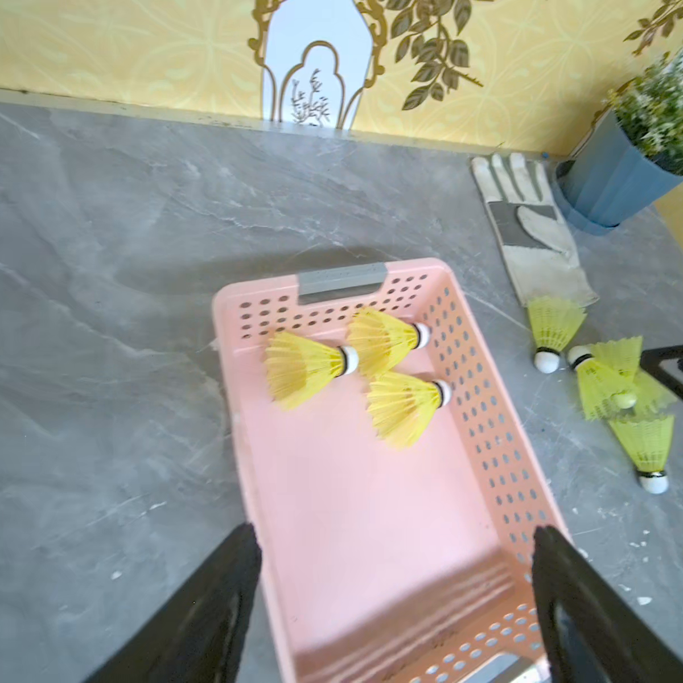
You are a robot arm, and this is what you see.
The box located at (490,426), left or right of the fingertips, and how much?
(A) right: 0.091 m
(B) left: 0.091 m
Answer:
A
how much further does the gripper need to advance to be level with the box
(A) 0.806 m
(B) 0.407 m
(C) 0.104 m
(D) 0.206 m
Answer:
D
